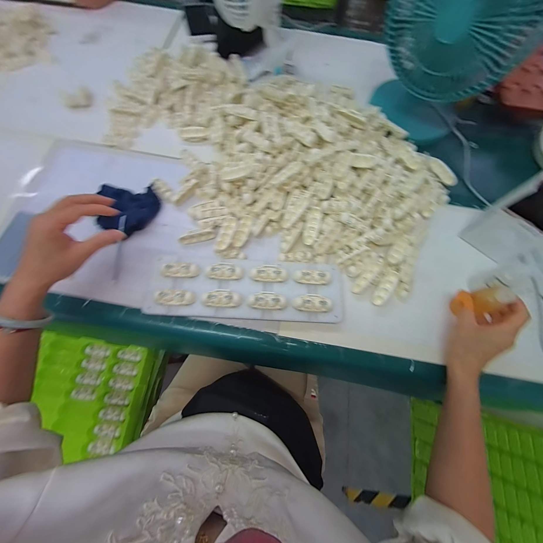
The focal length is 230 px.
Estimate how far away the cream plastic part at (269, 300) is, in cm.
36.7
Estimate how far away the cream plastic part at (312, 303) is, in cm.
37.0
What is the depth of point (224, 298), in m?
0.355
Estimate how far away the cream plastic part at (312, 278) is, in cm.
38.4
